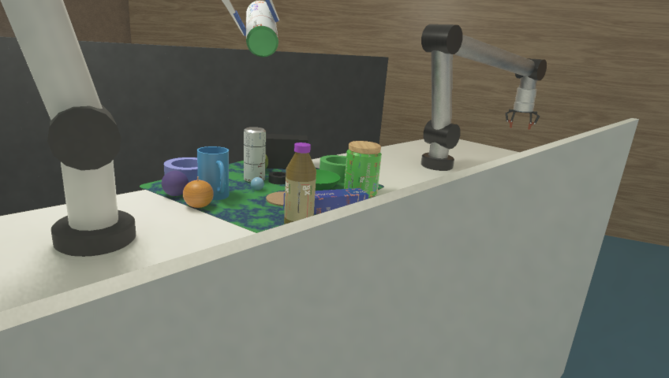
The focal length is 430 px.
**How far from the camera would you say the mug at (x=214, y=169) is?**
Approx. 935 mm.

**The can at (x=261, y=30) vs the jar at (x=363, y=167): is the first one nearer the camera? Reply YES or NO.**
YES.

**the camera and the spot at pixel (x=172, y=365) less than 200 mm apart? Reply YES or NO.**
NO.

**what depth is the spot at pixel (x=225, y=167) at**
Approx. 950 mm.

**What depth does the camera see the spot at pixel (x=451, y=163) at?**
Approx. 1342 mm.

**What depth would a depth sensor at the camera report for the spot at pixel (x=398, y=232)?**
Approx. 509 mm.

**Let me know the depth of the spot at pixel (x=298, y=201).**
Approx. 827 mm.

